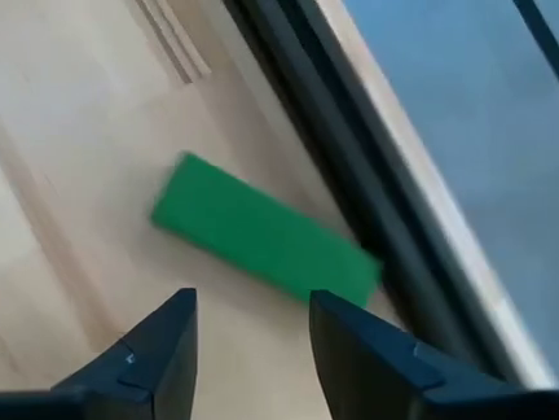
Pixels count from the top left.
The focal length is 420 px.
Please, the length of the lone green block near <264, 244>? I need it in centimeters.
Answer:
I'd say 7.4 centimeters.
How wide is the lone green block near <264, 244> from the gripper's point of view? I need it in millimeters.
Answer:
Looks like 24 millimeters.
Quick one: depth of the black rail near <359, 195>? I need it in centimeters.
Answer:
14.4 centimeters or so.
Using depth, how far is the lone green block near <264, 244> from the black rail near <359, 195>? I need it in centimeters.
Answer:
Around 4.0 centimeters, point to point.
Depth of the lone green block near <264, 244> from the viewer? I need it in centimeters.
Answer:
I'd say 13.0 centimeters.
